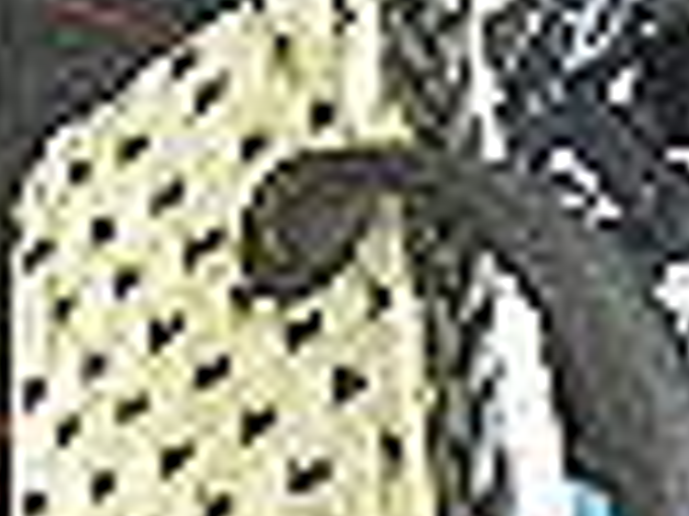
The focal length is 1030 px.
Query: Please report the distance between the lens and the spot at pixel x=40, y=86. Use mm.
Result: 816 mm
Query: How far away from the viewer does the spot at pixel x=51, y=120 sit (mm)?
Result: 822 mm
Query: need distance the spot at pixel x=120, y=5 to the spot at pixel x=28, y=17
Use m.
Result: 0.080 m
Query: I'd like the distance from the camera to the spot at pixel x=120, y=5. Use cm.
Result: 86.6 cm
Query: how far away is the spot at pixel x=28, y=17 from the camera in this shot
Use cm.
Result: 81.5 cm
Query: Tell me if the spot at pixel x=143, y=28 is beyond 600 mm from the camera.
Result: yes
